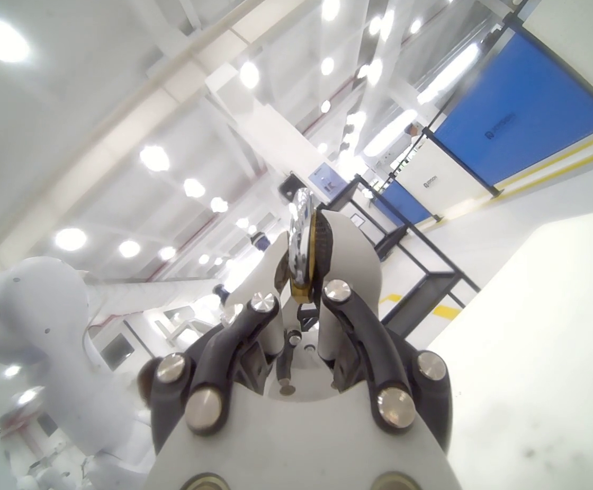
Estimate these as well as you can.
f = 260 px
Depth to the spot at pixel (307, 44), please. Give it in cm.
about 369.8 centimetres
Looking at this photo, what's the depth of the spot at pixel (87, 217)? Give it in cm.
about 345.0 centimetres
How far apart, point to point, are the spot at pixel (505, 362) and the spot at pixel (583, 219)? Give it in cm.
about 33.5 centimetres
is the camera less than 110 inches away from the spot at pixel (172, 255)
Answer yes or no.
no
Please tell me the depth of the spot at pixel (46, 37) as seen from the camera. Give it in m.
about 1.922 metres
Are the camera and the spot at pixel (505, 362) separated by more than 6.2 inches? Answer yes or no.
yes
